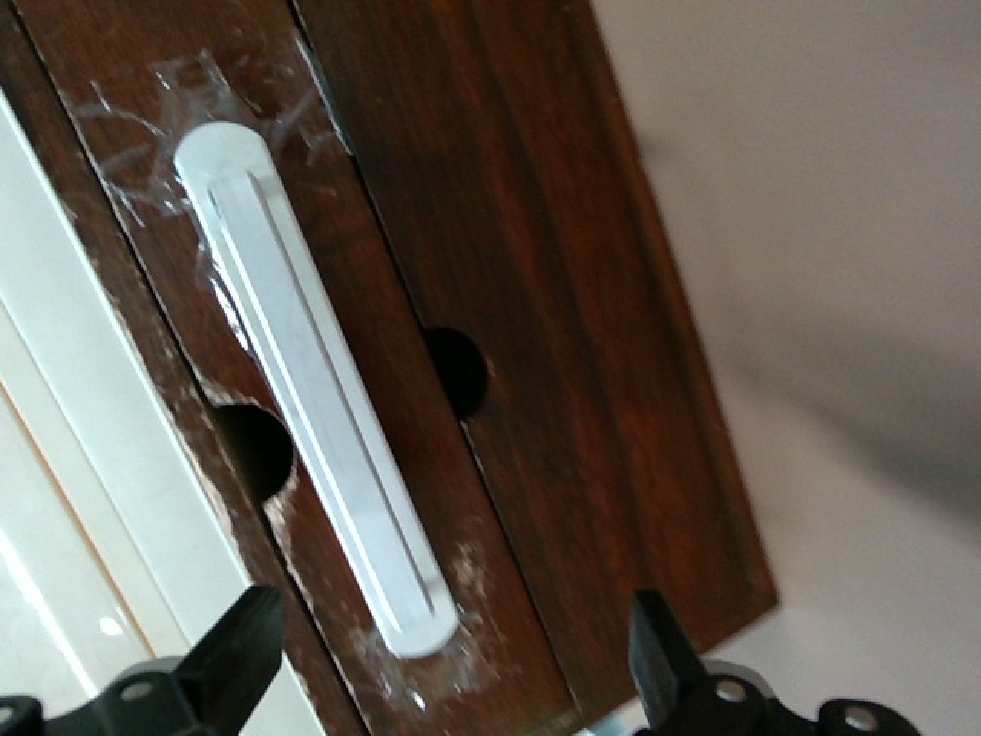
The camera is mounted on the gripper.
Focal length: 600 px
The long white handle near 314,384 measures 2.9 cm across.
